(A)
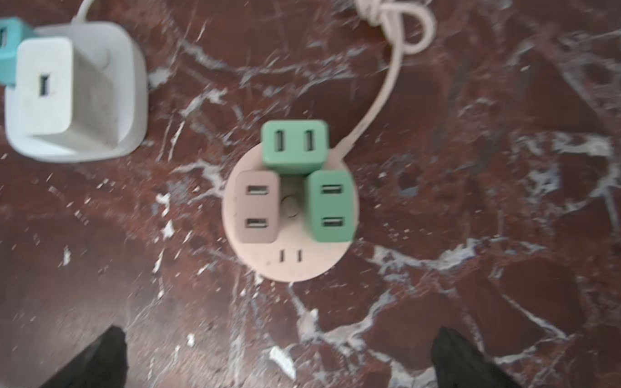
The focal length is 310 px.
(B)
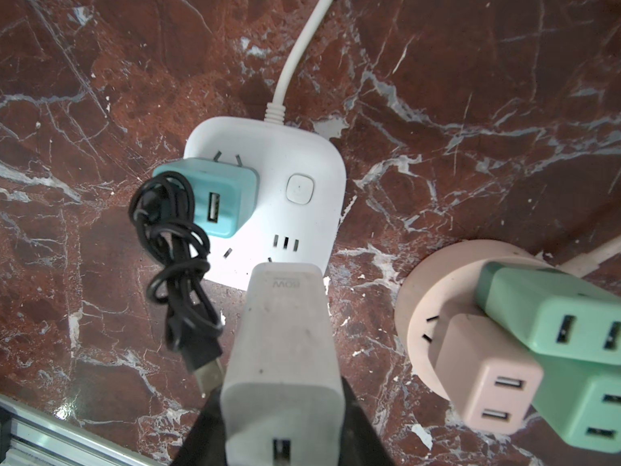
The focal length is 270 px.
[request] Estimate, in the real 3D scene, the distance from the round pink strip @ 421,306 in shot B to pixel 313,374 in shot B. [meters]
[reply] Best guess: 0.127 m.
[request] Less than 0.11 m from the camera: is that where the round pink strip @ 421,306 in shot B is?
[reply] No.
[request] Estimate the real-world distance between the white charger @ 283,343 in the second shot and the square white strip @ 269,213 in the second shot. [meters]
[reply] That's roughly 0.098 m.
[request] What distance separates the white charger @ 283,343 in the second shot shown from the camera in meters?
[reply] It's 0.076 m away.
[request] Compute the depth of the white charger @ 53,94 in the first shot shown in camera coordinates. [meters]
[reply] It's roughly 0.158 m from the lens.
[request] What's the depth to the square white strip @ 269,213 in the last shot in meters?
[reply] 0.164 m from the camera.
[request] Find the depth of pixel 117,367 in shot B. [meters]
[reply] Around 0.232 m.
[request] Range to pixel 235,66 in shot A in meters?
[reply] Roughly 0.258 m from the viewpoint.
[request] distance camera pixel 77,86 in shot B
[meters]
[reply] Approximately 0.169 m.
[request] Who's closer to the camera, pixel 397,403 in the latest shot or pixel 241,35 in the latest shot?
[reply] Pretty sure it's pixel 241,35 in the latest shot.
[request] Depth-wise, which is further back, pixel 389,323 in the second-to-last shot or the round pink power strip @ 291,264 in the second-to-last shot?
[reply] My answer is pixel 389,323 in the second-to-last shot.
